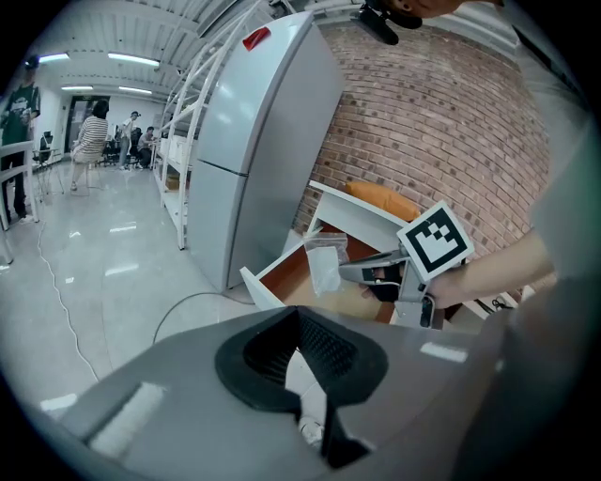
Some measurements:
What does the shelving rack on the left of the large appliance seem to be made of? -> White-painted metal
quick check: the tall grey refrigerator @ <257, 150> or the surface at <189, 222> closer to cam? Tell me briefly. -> Going with the tall grey refrigerator @ <257, 150>.
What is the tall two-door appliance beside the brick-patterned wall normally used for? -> Keeping food cold
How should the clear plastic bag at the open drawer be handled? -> Grip it gently and lift it slowly so that the thin material does not tear.
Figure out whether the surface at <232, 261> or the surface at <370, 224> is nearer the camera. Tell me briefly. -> Looks like the surface at <370, 224>.
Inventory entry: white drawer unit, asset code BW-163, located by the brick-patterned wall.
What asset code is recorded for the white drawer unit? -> BW-163
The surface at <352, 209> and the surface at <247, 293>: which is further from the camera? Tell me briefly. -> Farther: the surface at <247, 293>
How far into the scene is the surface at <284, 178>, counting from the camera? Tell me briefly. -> 27.6 in, roughly.
